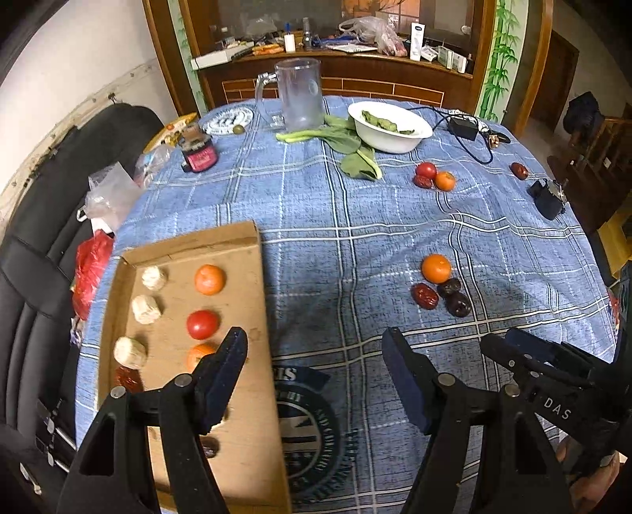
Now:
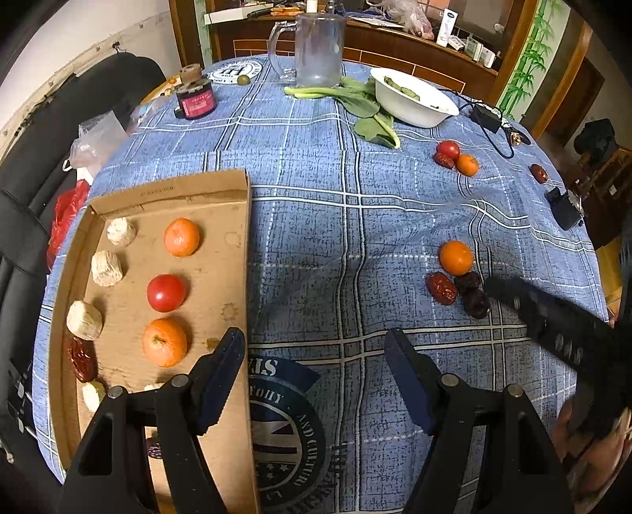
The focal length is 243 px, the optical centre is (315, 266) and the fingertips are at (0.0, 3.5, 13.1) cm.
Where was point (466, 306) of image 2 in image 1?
[449, 308]
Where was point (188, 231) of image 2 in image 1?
[214, 274]
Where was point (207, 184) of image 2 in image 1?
[224, 234]
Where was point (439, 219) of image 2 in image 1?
[417, 238]
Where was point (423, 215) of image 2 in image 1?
[404, 236]
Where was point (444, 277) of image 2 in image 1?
[426, 287]
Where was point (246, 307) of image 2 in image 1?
[267, 330]
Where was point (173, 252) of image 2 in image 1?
[203, 292]
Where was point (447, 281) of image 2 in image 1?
[428, 290]
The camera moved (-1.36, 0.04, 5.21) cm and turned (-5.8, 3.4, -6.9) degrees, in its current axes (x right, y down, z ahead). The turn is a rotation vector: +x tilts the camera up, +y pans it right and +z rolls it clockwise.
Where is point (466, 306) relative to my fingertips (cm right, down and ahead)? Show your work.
In image 1: (449, 308)
Lens distortion: too large to triangulate
Depth by eye ≈ 18.7 cm
Right of the camera ≈ 13.7 cm
Down from the camera ≈ 3.6 cm
Offset = (right, down, depth) - fingertips = (13.7, 3.6, 18.7) - (0.0, 3.5, 13.1) = (13.7, 0.1, 5.6) cm
Would closing now pinch that exact spot? no
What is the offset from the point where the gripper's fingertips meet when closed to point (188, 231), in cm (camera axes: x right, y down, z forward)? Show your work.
In image 1: (214, 274)
Lens distortion: too large to triangulate
Depth by eye ≈ 18.2 cm
Right of the camera ≈ -10.6 cm
Down from the camera ≈ -2.9 cm
Offset = (right, down, depth) - fingertips = (-10.6, -2.9, 18.2) - (0.0, 3.5, 13.1) = (-10.6, -6.4, 5.1) cm
Would closing now pinch that exact spot? no
